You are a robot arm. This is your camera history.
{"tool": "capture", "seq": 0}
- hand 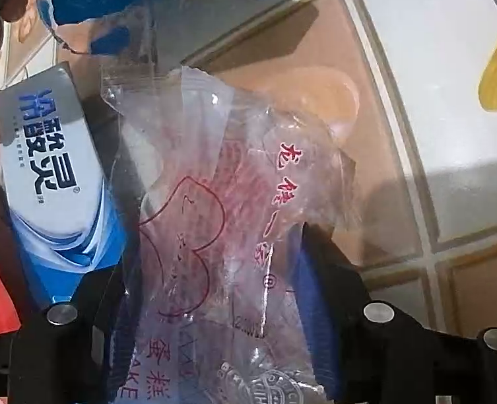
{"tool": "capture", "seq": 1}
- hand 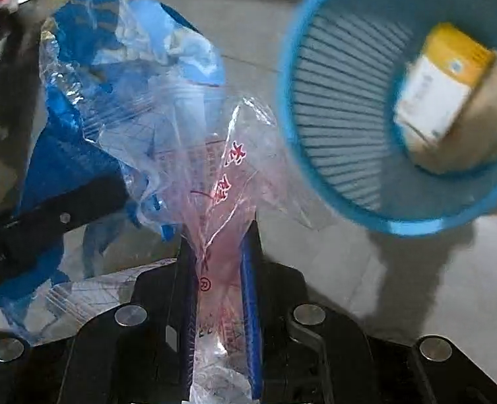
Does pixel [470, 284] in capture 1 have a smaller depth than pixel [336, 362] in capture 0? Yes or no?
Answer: no
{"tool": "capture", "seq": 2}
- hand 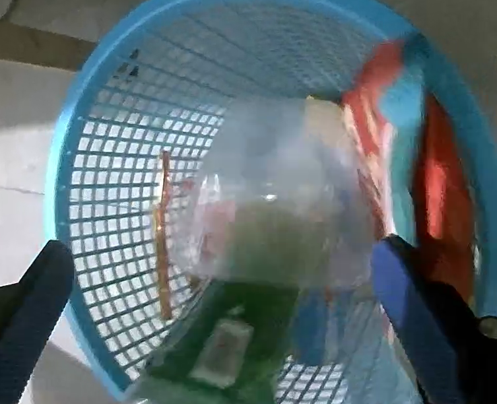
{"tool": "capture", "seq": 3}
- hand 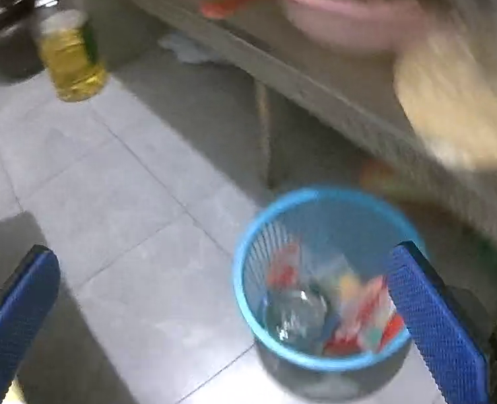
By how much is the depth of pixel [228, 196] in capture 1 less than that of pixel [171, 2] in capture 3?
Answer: 0.489 m
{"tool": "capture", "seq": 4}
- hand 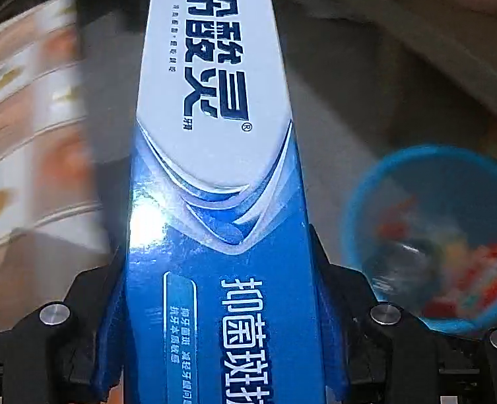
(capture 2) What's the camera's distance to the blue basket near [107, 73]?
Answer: about 0.218 m
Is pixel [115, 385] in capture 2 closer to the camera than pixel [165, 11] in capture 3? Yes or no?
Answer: yes
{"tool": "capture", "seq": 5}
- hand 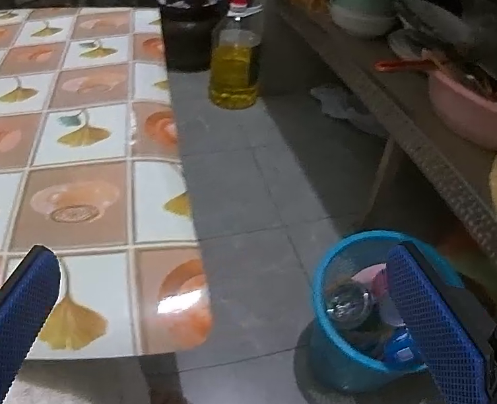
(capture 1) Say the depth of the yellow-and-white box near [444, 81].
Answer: about 0.389 m
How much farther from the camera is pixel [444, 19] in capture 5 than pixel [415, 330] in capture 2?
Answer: 0.677 m
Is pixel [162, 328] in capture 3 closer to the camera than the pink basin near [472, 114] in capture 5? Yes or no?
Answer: no
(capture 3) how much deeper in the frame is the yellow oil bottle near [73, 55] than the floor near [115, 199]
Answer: about 0.127 m
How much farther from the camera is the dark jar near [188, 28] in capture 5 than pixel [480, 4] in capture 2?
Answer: 1.009 m
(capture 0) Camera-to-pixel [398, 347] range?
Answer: about 0.072 m
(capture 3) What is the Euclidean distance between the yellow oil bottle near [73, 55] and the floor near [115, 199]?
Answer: about 0.439 m
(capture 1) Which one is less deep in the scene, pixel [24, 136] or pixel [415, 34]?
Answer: pixel [415, 34]
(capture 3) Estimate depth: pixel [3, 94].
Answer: about 1.049 m
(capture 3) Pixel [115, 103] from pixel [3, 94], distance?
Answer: about 0.416 m
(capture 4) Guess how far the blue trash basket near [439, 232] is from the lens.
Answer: about 0.464 m
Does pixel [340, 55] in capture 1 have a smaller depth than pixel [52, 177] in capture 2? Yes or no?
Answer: no
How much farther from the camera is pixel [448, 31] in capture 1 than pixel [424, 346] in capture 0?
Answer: 0.297 m
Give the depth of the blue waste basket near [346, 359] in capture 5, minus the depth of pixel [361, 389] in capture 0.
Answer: 0.462 m
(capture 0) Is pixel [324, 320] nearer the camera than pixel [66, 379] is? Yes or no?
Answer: no
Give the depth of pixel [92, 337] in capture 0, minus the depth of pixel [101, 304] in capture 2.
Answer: -0.161 m
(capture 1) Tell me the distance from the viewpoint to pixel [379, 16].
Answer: about 0.386 m
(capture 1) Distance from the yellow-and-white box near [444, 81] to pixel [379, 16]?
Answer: about 0.100 m
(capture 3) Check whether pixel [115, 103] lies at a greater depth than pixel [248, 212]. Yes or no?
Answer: yes
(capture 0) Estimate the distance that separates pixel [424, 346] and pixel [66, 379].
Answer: about 0.068 m
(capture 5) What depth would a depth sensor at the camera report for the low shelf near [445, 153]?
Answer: about 0.582 m
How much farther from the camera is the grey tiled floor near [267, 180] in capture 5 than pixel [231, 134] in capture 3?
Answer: 0.147 m
